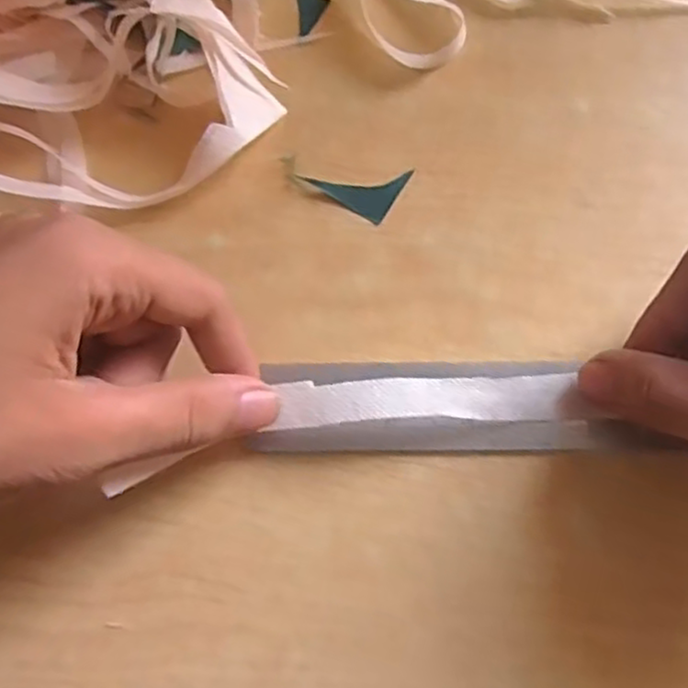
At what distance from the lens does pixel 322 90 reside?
270 mm

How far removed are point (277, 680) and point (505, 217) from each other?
0.551ft

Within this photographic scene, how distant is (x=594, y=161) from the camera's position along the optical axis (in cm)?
25.1

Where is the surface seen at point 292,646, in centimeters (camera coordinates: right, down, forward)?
(-1.5, 9.2, 22.6)

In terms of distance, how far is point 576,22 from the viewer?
26.6 centimetres

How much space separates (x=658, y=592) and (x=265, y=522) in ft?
0.410

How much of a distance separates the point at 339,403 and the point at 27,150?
5.92 inches

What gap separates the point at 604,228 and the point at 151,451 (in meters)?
0.165

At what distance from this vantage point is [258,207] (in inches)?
10.28

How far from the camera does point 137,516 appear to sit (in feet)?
0.790

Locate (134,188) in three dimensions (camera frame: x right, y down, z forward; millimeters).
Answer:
(-76, -57, 270)

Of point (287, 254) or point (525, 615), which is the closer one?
point (525, 615)

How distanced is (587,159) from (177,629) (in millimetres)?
209

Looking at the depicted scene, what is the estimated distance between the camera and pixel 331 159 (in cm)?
26.2

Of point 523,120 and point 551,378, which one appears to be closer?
point 551,378

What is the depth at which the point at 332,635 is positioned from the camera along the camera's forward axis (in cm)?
22.5

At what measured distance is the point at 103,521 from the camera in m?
0.242

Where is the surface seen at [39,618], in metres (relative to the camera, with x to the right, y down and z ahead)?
(-0.095, 0.086, 0.237)

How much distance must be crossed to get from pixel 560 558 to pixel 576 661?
30mm

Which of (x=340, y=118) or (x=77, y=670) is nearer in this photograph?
(x=77, y=670)

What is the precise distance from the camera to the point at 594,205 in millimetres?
247
